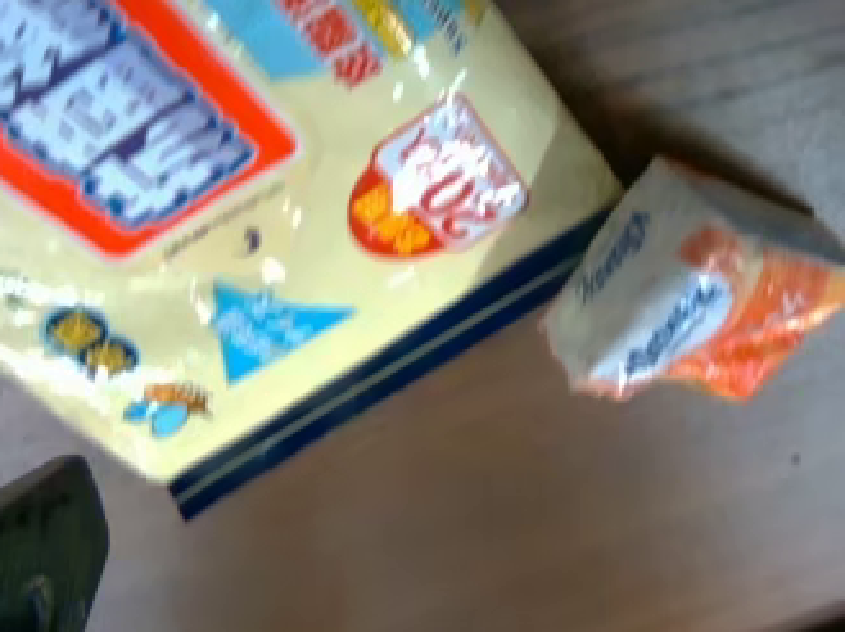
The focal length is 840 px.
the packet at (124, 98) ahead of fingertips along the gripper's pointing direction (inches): 2.2
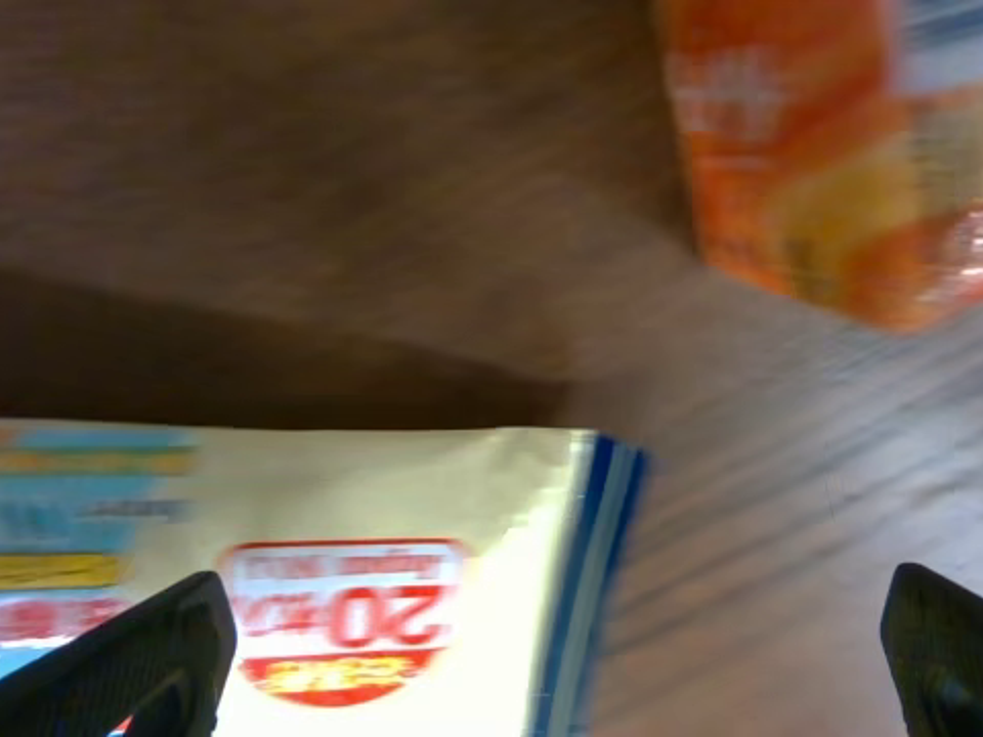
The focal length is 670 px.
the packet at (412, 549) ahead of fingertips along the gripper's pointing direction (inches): 0.7
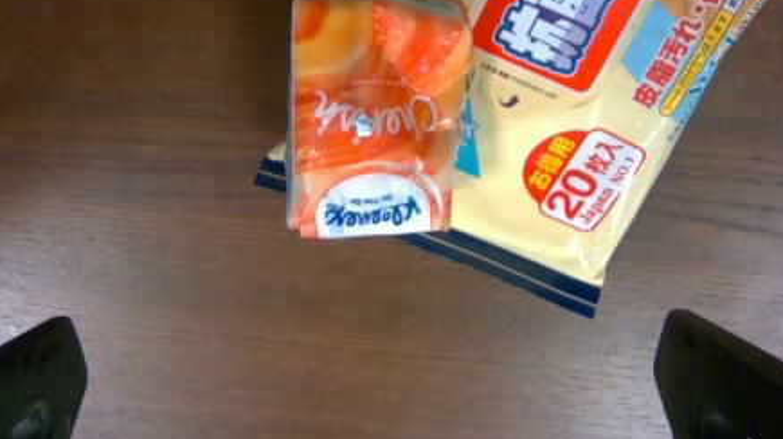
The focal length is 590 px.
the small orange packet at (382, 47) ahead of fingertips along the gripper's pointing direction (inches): 3.6
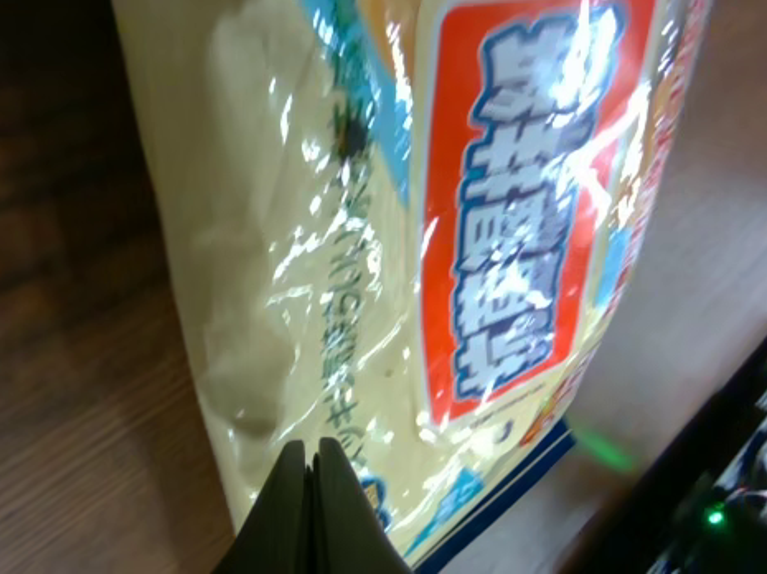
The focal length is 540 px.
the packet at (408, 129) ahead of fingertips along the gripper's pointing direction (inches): 0.5
